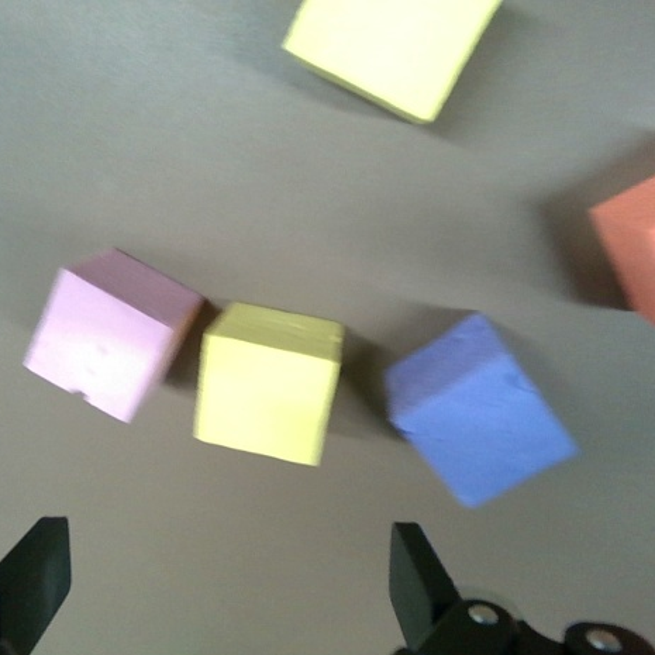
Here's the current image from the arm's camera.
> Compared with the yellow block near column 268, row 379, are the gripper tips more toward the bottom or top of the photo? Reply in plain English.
The gripper tips are nearer the bottom of the photo than the yellow block near column 268, row 379.
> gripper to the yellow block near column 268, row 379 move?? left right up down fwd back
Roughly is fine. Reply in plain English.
1 cm to the right, 4 cm up and 10 cm forward in the gripper frame.
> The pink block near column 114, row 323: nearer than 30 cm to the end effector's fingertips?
yes
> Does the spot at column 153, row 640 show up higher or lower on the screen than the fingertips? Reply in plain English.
The spot at column 153, row 640 is lower in the photo.
